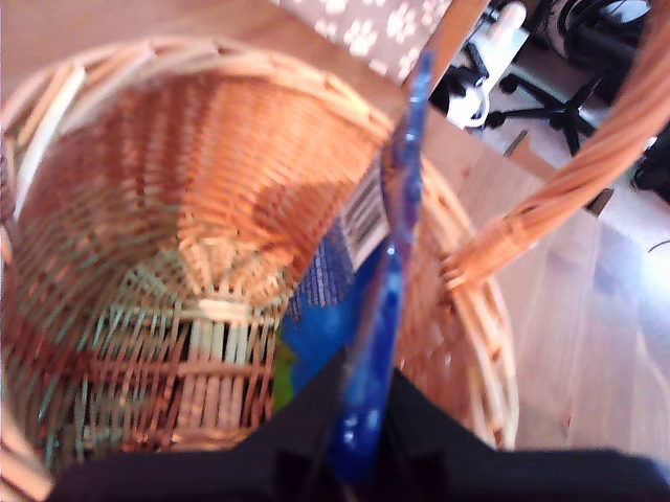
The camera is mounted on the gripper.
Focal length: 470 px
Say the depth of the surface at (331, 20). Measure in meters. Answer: 0.493 meters
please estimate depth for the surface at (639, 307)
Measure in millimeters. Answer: 416 millimeters
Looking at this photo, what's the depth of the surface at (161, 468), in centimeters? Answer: 5.6 centimeters
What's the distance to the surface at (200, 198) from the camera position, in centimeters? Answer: 25.2 centimeters
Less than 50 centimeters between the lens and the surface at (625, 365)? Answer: yep
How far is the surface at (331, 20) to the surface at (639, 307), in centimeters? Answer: 40.4 centimeters
